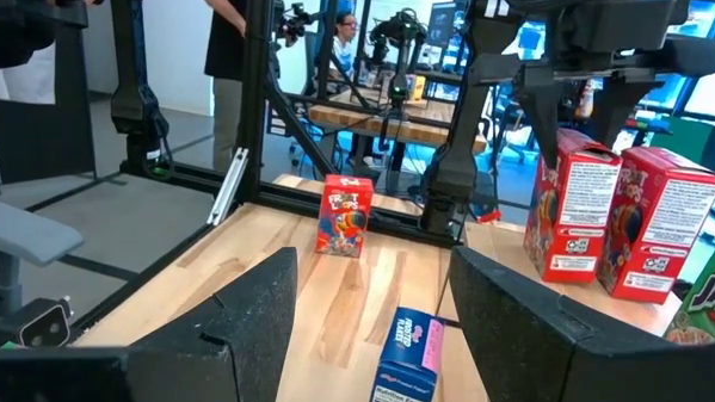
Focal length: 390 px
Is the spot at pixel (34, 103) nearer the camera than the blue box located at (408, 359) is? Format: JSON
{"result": false}
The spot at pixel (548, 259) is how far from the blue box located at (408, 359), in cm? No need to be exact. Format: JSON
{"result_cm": 16}
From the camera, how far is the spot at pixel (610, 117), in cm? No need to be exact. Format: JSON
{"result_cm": 35}
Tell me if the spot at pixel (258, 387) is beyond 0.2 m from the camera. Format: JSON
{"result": false}
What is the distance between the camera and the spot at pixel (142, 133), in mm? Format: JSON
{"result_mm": 807}
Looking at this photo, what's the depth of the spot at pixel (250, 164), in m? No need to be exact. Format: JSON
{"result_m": 0.76}
